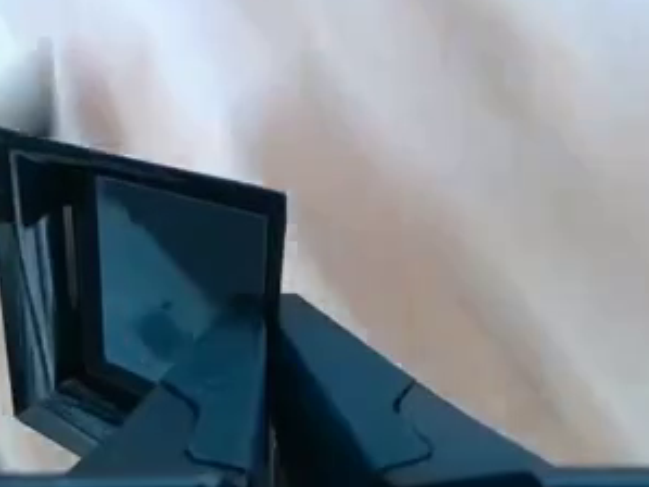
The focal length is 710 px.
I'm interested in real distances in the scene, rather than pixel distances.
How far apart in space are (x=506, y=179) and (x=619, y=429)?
6.7 centimetres

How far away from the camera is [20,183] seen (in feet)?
0.396

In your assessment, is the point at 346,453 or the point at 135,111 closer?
the point at 346,453

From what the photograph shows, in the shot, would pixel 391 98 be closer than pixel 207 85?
Yes

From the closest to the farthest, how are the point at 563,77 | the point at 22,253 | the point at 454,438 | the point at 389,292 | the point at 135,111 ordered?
1. the point at 454,438
2. the point at 22,253
3. the point at 563,77
4. the point at 389,292
5. the point at 135,111

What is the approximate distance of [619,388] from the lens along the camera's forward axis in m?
0.189

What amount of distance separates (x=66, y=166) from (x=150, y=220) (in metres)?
0.020

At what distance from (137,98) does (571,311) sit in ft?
0.488

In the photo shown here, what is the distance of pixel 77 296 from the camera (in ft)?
0.440

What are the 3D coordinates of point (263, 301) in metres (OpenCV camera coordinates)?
(-0.009, 0.008, 0.102)

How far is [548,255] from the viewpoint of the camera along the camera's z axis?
7.49 inches

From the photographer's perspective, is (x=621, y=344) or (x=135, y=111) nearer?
(x=621, y=344)

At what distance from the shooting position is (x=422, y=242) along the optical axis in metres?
0.203

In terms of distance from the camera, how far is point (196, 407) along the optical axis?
6.9 cm

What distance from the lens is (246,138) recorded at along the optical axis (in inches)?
8.65

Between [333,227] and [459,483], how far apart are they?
0.165 metres

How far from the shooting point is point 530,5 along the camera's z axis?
18.2 cm

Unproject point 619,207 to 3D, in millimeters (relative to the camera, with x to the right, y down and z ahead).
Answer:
(70, -9, 182)

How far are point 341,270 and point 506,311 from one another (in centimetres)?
4.7

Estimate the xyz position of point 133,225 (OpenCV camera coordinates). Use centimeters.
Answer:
(-3.4, -0.3, 12.2)

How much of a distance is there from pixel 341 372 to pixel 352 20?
14.4 centimetres

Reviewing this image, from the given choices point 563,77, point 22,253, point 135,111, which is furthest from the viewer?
point 135,111

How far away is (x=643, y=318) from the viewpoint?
184 millimetres
